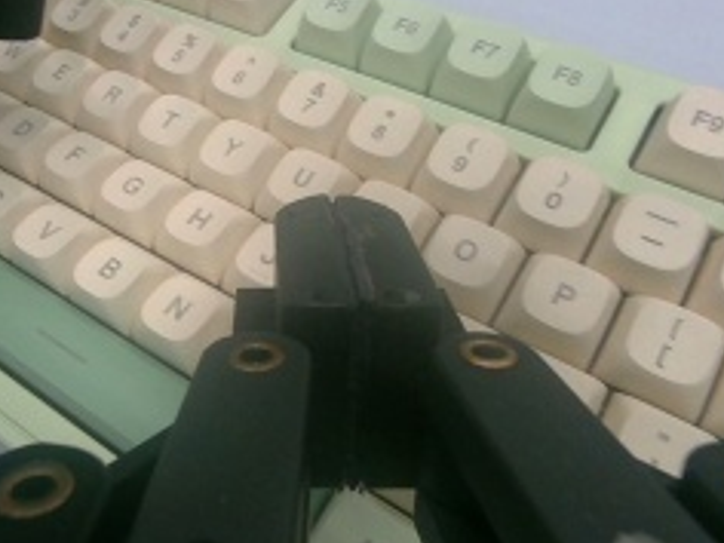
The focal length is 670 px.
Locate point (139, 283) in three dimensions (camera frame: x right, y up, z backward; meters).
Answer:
(-0.045, -0.002, -0.131)

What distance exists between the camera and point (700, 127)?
0.448 feet

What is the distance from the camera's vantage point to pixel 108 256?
134 mm

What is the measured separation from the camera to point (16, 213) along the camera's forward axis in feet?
0.464

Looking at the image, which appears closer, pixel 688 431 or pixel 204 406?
pixel 204 406

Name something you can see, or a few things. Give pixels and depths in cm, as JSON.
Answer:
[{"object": "keyboard", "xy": [431, 59], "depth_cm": 15.3}]

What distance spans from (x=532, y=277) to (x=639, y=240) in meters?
0.020

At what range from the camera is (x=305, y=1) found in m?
0.174

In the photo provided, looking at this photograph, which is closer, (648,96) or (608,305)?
(608,305)

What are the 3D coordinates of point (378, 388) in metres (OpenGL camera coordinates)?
(0.002, -0.013, -0.077)

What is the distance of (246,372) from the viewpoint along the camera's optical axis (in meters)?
0.068

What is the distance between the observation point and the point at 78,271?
5.19 inches

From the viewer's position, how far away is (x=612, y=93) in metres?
0.153

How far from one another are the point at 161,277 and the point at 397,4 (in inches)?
3.34

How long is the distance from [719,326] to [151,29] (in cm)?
14.1

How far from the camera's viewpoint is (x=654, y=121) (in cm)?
15.2

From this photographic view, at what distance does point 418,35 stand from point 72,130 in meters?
0.086

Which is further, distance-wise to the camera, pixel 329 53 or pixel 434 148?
pixel 329 53
